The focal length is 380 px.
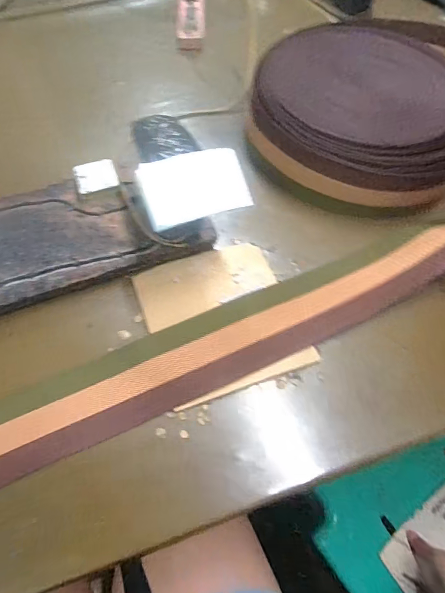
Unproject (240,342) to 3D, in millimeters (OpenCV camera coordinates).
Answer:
(14, 45, 418)

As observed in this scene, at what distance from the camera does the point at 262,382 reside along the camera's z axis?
0.41 meters

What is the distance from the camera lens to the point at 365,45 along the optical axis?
57.2 centimetres

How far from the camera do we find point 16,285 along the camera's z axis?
394 millimetres

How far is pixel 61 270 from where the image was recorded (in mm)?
409

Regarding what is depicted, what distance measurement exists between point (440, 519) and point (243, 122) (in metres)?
0.68

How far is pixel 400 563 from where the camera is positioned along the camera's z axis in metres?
0.63

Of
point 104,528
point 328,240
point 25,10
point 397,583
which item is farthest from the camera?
point 25,10

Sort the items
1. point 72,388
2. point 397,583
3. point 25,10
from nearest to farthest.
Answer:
point 72,388
point 397,583
point 25,10

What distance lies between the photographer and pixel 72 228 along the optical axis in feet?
1.42

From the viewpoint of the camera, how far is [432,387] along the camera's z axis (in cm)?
43.9

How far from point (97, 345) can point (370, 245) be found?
0.35 m

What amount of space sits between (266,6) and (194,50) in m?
0.20

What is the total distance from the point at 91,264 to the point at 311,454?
29.8 cm

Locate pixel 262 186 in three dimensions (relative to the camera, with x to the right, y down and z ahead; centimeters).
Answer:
(5.0, -15.5, 52.5)

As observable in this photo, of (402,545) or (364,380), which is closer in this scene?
(364,380)

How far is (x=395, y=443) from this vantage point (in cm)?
41.0

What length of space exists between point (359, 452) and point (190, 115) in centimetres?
49.5

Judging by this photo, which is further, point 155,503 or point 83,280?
point 83,280

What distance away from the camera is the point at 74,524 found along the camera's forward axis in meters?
0.34

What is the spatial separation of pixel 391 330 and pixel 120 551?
1.126 ft

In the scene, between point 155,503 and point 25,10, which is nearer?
point 155,503

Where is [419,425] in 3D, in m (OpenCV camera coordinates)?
(0.186, 0.122, 0.419)
